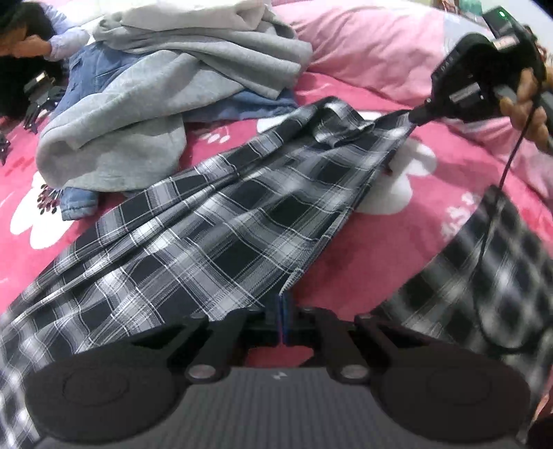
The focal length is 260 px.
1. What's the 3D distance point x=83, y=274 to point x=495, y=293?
Around 40.9cm.
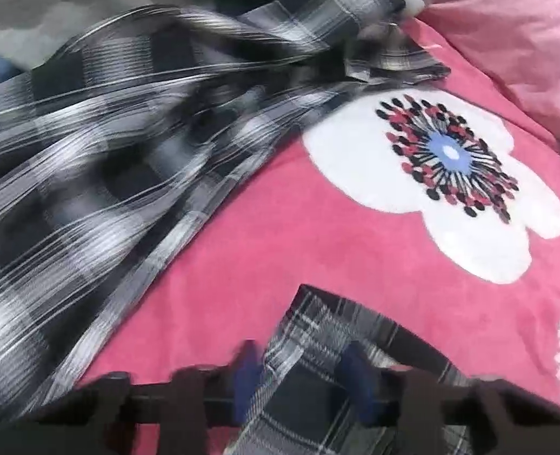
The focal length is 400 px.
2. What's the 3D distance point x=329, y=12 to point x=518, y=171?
Around 21.8cm.
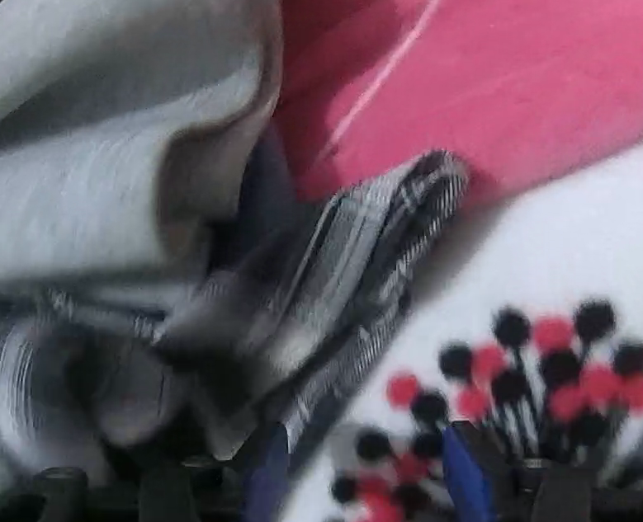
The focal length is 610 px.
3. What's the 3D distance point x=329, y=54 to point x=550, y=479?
Around 14.2cm.
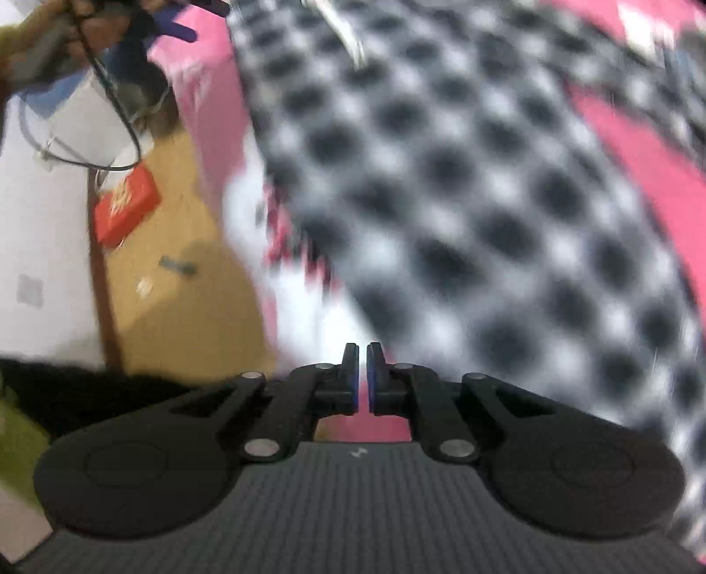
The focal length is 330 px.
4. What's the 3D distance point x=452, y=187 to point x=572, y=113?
Around 15.4cm.
